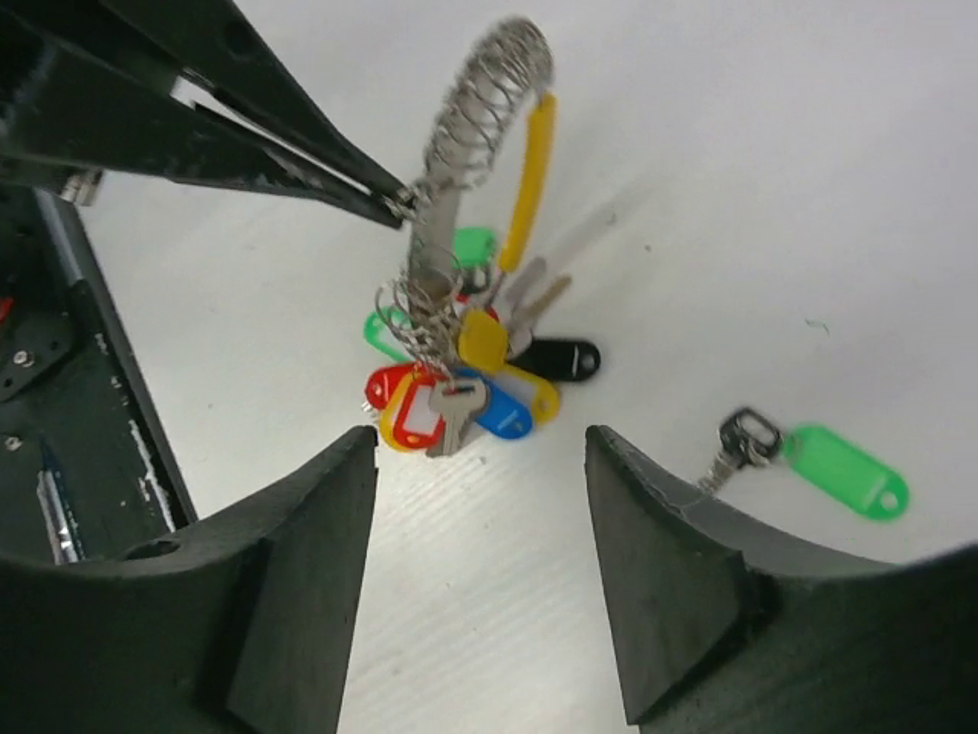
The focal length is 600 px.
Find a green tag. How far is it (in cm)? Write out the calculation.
Position in the image: (830, 462)
Edges: (831, 494), (861, 448)
Span in the image = √((861 - 831)² + (494 - 448)²) = 55 px
Actual span ≈ 2.2 cm
Depth = focal length × actual span / span in the image = 600 × 2.2 / 55 = 24.0 cm
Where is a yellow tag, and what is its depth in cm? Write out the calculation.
Position in the image: (483, 340)
Edges: (478, 369), (488, 315)
Span in the image = √((488 - 478)² + (369 - 315)²) = 55 px
Actual span ≈ 2.3 cm
Depth = focal length × actual span / span in the image = 600 × 2.3 / 55 = 25.1 cm
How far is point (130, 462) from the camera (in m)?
0.340
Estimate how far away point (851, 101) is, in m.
0.274
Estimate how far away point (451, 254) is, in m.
0.213
